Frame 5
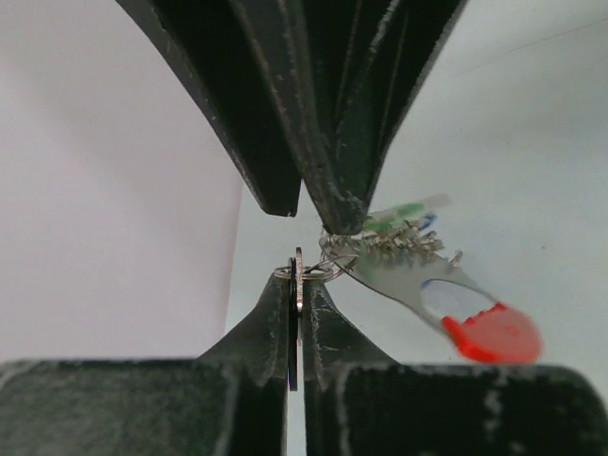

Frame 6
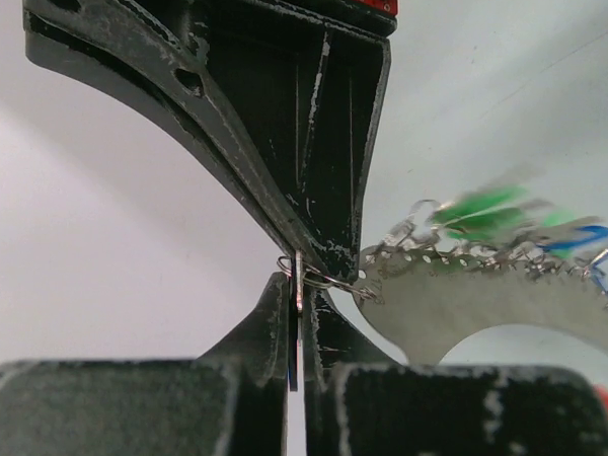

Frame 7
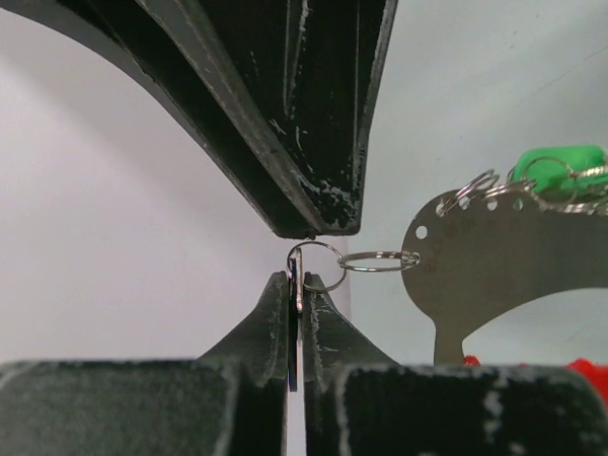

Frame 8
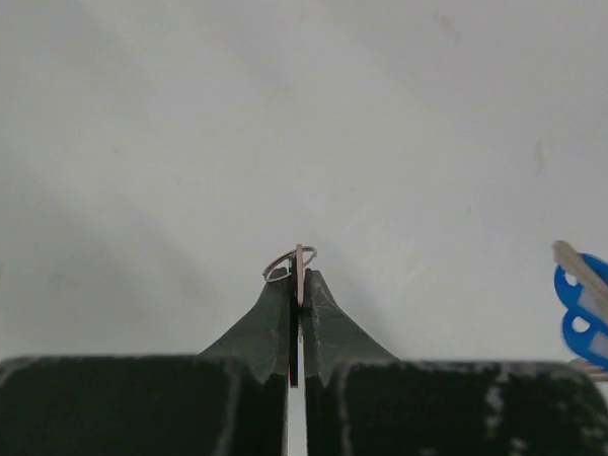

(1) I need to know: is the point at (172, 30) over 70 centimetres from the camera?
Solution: no
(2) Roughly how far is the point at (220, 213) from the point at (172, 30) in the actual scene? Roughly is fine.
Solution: about 13 centimetres
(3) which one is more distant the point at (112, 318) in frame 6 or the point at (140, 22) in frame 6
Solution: the point at (112, 318) in frame 6
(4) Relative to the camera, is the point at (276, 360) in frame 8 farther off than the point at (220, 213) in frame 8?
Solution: no
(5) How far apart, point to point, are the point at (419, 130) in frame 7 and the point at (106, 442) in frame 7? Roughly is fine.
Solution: about 55 centimetres
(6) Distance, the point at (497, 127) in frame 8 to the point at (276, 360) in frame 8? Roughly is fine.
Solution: about 29 centimetres
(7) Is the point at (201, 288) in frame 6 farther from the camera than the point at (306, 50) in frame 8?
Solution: yes
